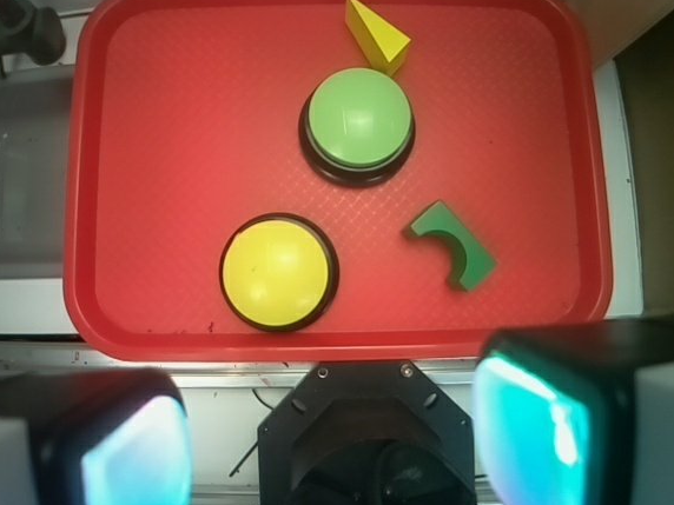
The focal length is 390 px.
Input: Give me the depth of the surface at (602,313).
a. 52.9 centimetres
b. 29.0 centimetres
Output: b.
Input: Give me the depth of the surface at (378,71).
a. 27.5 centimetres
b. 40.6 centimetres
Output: a.
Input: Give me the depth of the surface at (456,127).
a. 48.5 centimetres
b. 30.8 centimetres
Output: b.
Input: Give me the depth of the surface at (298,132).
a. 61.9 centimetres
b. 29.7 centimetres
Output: b.
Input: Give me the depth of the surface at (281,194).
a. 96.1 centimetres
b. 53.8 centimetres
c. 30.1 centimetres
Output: c.
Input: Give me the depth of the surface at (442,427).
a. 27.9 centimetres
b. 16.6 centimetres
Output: a.
